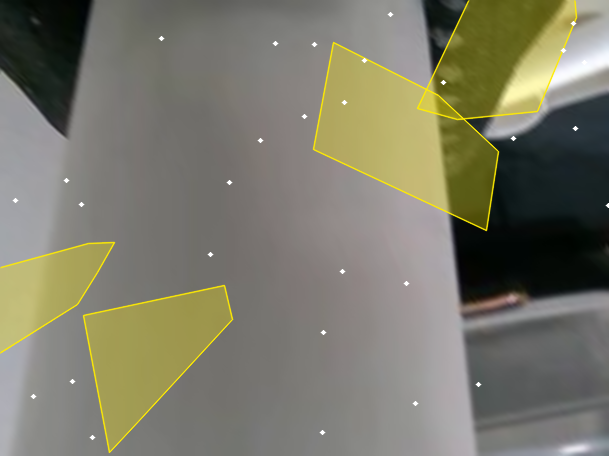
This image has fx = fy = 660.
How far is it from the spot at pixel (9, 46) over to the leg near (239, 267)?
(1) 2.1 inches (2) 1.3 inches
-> 2
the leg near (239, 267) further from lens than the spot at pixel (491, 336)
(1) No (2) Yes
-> 1
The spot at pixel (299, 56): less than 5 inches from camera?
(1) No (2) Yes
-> 2
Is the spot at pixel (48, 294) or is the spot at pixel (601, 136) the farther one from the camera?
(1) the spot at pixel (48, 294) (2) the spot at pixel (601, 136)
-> 2
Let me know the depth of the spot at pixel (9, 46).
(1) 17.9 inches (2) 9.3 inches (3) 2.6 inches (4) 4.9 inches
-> 3
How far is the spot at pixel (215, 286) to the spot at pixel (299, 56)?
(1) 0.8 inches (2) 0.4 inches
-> 1
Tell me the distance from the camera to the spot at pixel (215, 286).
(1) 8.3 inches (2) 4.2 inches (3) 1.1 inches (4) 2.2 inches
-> 4
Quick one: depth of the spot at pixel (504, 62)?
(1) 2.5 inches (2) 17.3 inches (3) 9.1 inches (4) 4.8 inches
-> 1
